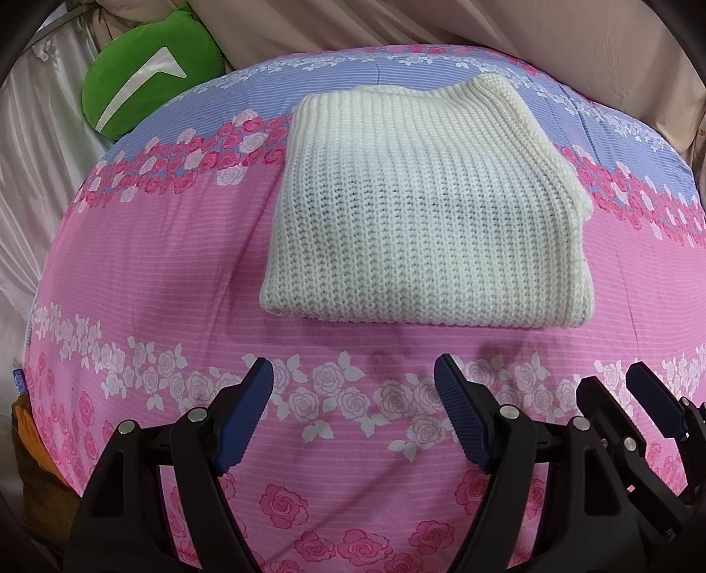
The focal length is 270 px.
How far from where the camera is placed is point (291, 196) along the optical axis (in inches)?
5.96

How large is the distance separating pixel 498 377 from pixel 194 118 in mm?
486

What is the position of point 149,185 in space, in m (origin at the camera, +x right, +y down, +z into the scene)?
(-0.268, -0.138, 0.269)

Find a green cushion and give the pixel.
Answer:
[149, 83]

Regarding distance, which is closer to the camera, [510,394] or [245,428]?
[245,428]

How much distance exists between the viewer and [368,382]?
0.169 metres

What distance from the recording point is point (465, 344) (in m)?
0.172

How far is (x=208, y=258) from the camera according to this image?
0.213 meters

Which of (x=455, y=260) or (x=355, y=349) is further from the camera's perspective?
(x=355, y=349)

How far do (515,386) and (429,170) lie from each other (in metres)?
0.155

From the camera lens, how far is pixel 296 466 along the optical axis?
0.496ft

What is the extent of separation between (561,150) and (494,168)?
0.224m

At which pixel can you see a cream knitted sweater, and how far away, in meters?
(423, 211), 0.145 meters

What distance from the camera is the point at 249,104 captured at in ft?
0.951

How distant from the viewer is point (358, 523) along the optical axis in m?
0.133

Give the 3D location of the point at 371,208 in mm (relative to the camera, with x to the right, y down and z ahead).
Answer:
(10, -44, 144)

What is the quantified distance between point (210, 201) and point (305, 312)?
17.5cm

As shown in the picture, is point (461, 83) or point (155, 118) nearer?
point (461, 83)

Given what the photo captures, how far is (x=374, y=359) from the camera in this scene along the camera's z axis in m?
0.173
